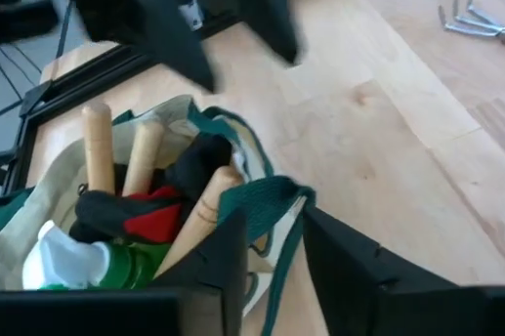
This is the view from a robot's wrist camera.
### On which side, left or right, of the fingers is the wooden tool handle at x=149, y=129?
left

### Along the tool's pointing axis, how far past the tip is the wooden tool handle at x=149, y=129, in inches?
3.0

